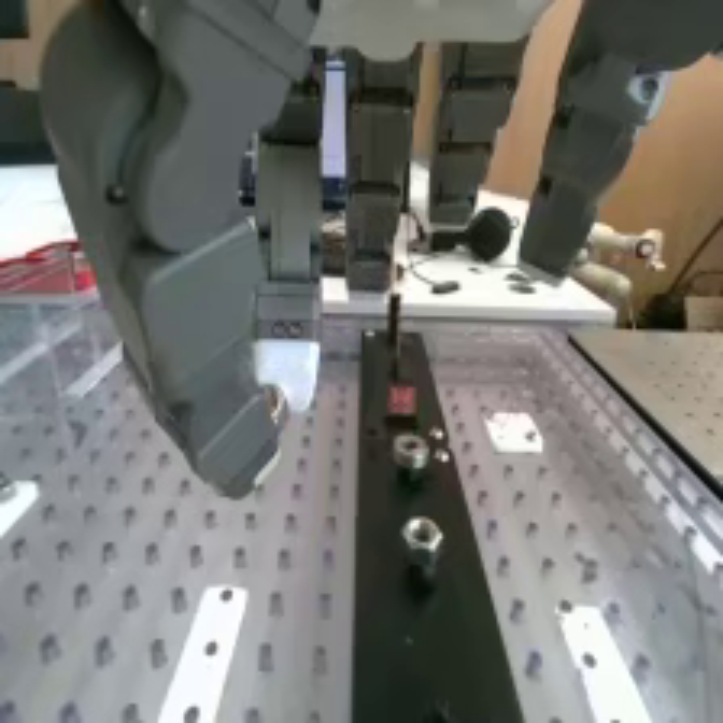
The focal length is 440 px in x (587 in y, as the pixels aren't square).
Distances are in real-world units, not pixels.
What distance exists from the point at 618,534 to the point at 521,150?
2.658 meters

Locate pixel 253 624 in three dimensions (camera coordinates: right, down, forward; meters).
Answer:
(-0.056, 0.098, 0.217)

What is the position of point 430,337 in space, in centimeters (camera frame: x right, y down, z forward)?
(7.7, -2.0, 52.6)

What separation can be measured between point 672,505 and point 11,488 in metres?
0.436

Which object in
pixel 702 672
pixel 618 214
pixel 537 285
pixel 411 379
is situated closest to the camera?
pixel 702 672

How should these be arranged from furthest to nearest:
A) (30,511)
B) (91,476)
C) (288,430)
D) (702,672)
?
(288,430) > (91,476) > (30,511) > (702,672)

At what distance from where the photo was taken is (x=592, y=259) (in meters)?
2.779

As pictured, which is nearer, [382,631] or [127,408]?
[382,631]

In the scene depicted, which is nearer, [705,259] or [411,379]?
[411,379]

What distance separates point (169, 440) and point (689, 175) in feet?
11.137

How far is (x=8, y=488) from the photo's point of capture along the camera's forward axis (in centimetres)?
28.1

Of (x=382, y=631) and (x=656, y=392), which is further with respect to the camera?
(x=656, y=392)

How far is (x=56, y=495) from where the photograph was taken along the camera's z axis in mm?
284

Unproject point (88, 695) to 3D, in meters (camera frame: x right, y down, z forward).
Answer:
(-0.118, 0.108, 0.187)

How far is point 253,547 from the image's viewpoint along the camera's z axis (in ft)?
0.842

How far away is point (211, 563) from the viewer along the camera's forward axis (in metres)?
0.246

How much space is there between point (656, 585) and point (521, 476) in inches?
3.74

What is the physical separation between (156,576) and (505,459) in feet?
0.787

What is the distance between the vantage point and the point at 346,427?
0.363m

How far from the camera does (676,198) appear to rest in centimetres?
279.7

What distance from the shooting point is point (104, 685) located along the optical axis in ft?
0.626

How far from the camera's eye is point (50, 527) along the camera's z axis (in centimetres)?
26.2

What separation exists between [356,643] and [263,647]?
4.5 centimetres
